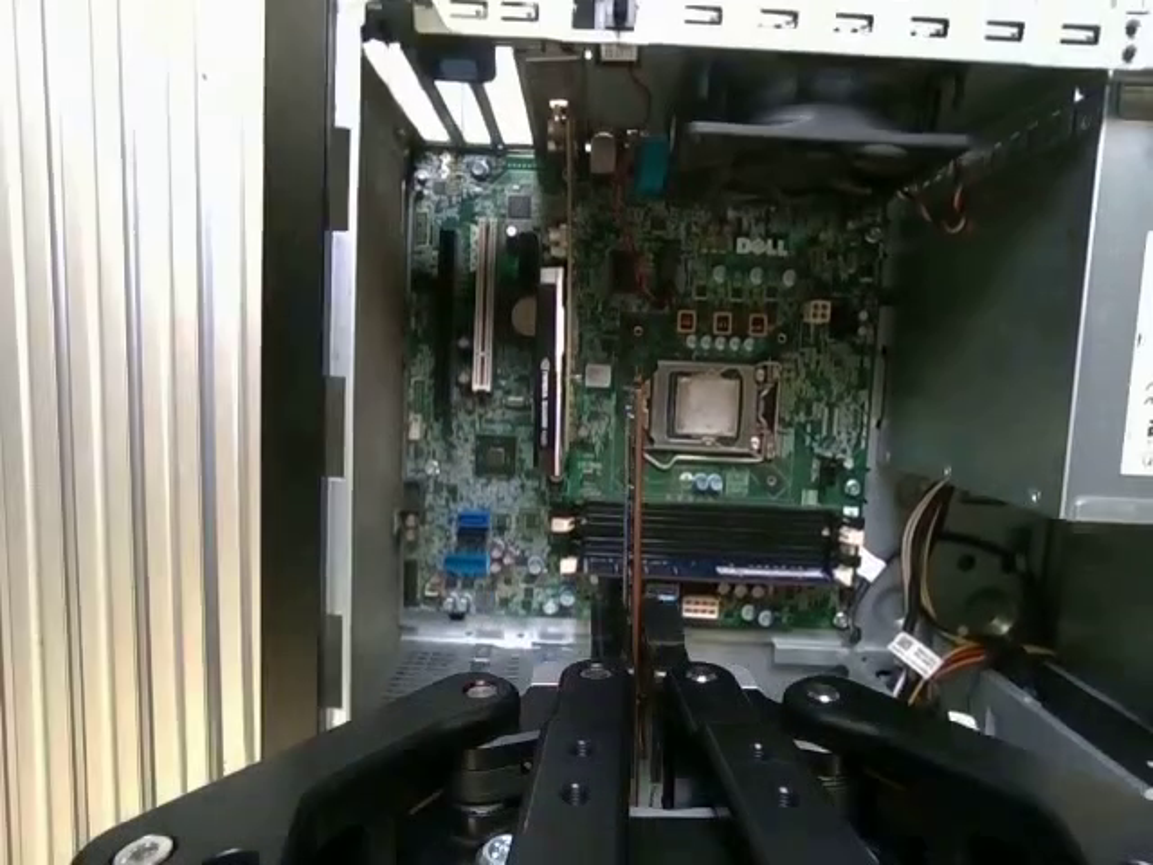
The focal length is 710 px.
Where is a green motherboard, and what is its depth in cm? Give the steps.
Position in the image: (730, 310)
Edges: (408, 380), (871, 400)
Apparent span = sqrt((871 - 408)^2 + (400 - 380)^2) = 463 px
Actual span ≈ 24.4 cm
Distance = focal length * actual span / apparent span = 710 * 24.4 / 463 = 37.4 cm
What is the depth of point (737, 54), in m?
0.216
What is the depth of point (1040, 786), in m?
0.082
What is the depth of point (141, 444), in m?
0.391
